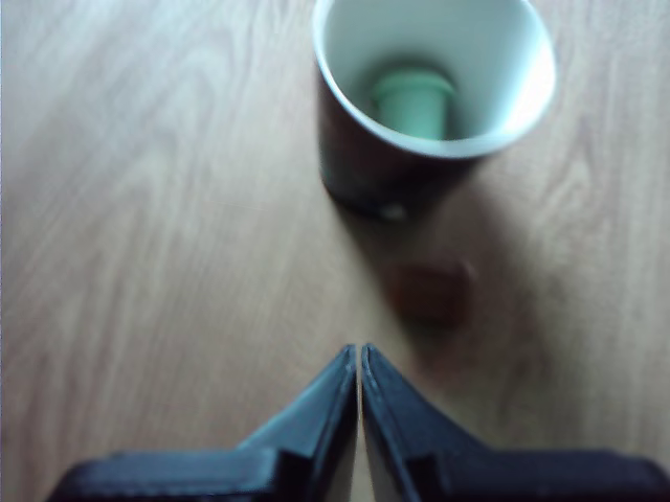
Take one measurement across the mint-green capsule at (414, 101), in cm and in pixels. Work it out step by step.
Real size ≈ 3.4 cm
Opposite edges: (370, 92), (447, 108)
Apparent size = √((447 − 370)² + (108 − 92)²) = 79 px
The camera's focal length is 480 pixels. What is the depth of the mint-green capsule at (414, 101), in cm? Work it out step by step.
Distance from the camera = focal length × real size / apparent size = 480 × 3.4 / 79 = 20.7 cm
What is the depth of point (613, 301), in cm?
22.6
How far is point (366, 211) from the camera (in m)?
0.215
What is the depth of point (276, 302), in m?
0.207
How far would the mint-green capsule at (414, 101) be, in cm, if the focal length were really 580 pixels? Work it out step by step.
Distance from the camera = focal length × real size / apparent size = 580 × 3.4 / 79 = 25.0 cm
